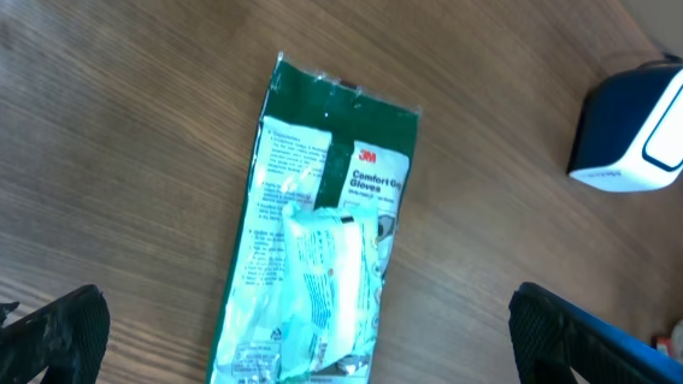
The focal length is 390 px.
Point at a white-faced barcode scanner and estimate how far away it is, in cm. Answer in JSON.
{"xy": [636, 135], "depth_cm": 35.5}
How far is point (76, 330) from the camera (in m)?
0.080
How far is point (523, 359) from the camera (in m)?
0.087
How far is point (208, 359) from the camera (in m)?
0.271
